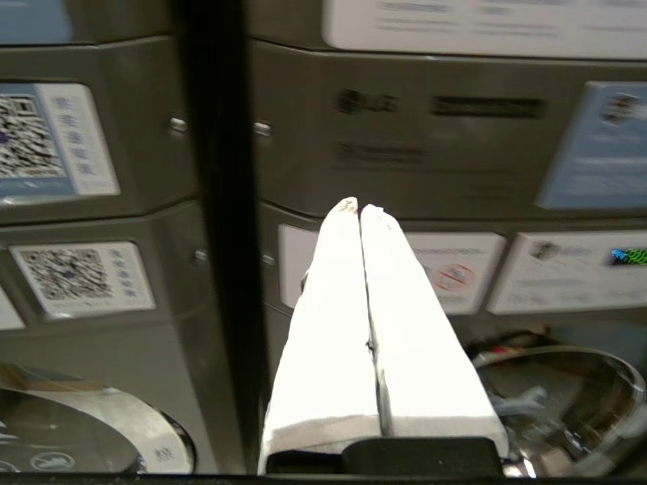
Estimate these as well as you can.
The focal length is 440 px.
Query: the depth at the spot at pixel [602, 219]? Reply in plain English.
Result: The camera is 392 millimeters from the spot at pixel [602, 219].
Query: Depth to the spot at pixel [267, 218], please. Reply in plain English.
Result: The depth is 387 millimeters.
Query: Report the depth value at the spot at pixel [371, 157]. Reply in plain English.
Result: Around 335 millimeters.
